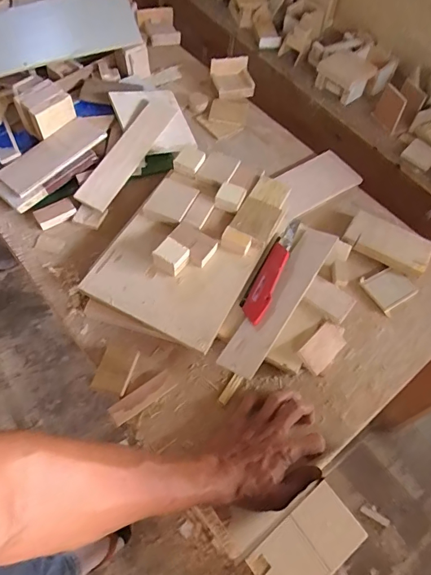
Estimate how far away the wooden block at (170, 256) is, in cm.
57.6
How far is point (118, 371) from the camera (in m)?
0.522
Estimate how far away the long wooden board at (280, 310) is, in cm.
58.0
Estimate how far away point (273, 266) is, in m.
0.584
